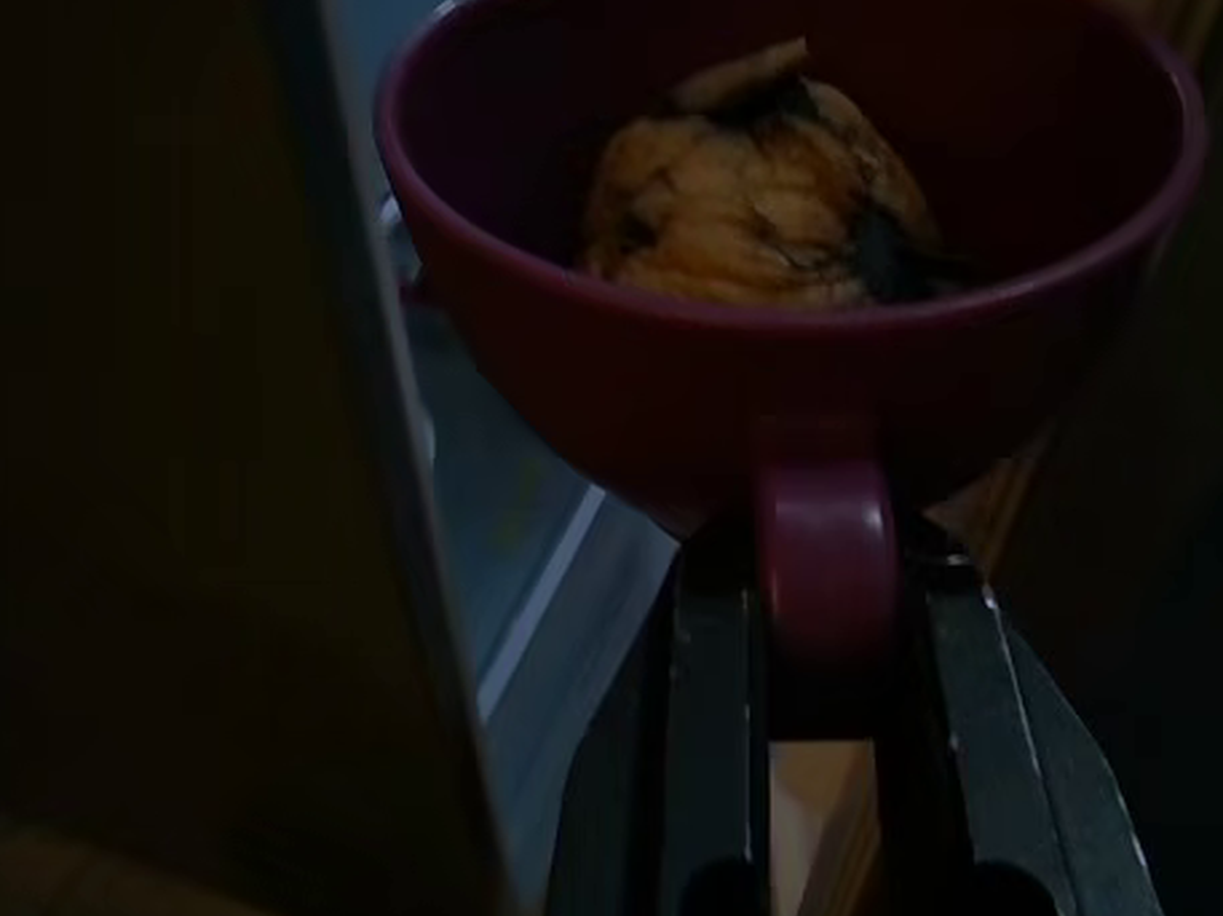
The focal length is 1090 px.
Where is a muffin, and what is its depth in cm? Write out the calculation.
Position in the image: (761, 199)
Edges: (595, 172), (911, 172)
Apparent span = 911 - 595 = 316 px
Real span ~ 4.3 cm
Distance = focal length * real span / apparent span = 1090 * 4.3 / 316 = 14.8 cm
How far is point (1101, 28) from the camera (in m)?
0.133
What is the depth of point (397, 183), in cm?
10.5
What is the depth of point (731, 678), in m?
0.080
